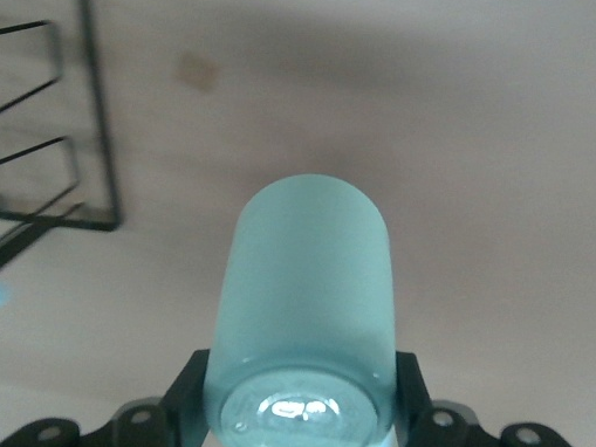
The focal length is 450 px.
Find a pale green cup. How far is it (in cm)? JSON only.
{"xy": [300, 379], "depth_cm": 11.9}
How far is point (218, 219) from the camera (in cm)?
40.3
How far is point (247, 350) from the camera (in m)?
0.123
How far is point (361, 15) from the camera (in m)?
0.317
